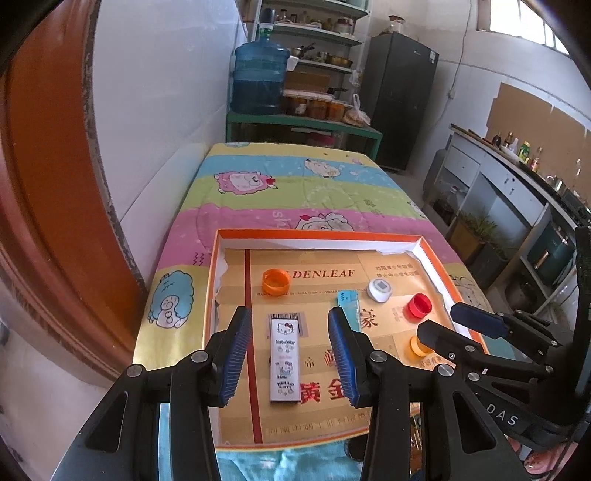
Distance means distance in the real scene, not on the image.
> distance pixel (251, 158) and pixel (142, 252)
Around 0.376 m
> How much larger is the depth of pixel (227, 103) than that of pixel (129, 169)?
Around 0.672 m
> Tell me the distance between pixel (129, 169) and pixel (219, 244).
Around 0.142 m
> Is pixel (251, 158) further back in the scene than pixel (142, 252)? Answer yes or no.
Yes
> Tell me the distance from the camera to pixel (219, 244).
Around 0.265 m
